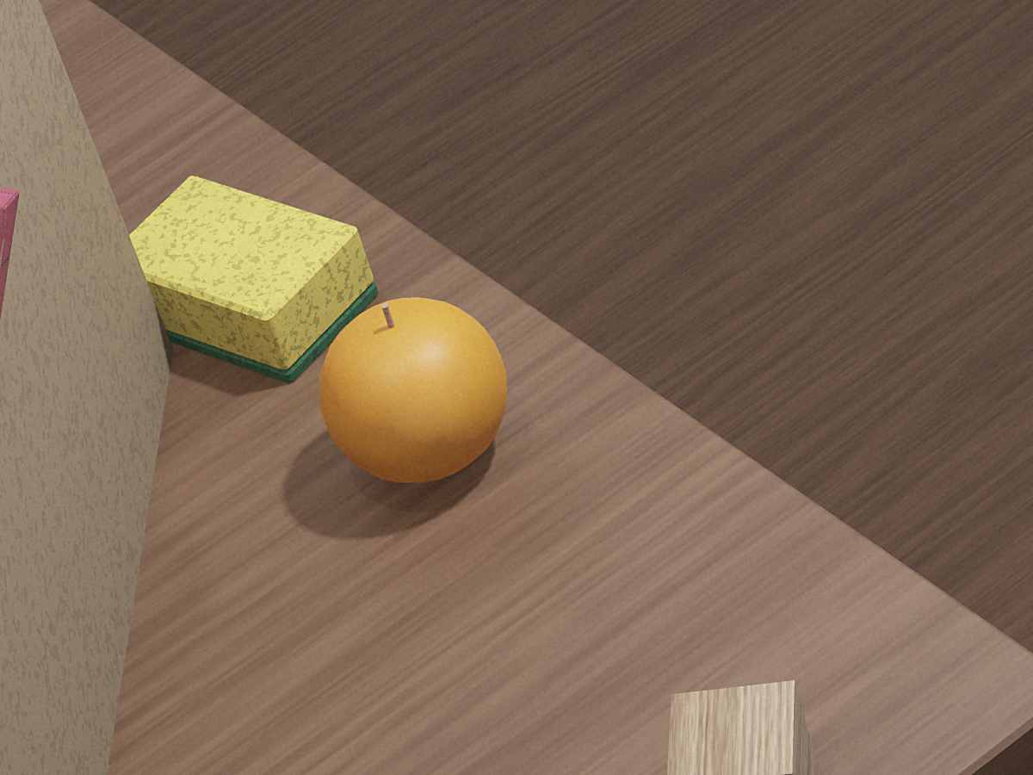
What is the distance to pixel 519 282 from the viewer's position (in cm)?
293.6

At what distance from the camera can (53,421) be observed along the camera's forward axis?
147.9 centimetres

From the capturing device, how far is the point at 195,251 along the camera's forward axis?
163.3 centimetres

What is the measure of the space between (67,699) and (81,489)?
8.9 cm

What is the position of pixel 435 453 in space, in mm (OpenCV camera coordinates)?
(-30, 24, 1522)

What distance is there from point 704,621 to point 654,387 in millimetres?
1355

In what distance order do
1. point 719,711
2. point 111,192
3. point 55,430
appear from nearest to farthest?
point 719,711 < point 55,430 < point 111,192

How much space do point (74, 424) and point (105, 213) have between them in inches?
4.41

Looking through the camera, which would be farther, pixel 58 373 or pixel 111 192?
pixel 111 192

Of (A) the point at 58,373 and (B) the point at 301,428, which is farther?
(B) the point at 301,428

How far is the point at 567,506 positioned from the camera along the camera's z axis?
1528 millimetres

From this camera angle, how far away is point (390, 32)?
3.195m

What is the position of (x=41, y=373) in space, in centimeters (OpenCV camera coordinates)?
(-16.8, -0.5, 147.3)

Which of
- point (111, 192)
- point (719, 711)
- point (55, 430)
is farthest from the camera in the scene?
point (111, 192)

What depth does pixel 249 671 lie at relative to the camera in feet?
4.930

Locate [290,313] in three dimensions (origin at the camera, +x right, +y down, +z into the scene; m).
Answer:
(-0.087, -0.029, 1.603)

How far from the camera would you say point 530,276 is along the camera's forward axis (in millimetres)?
2937

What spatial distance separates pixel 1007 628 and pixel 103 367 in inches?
44.66

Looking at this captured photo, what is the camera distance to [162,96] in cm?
177.8

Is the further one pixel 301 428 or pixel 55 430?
pixel 301 428

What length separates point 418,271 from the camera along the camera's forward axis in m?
1.649

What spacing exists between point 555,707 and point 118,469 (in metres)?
0.205
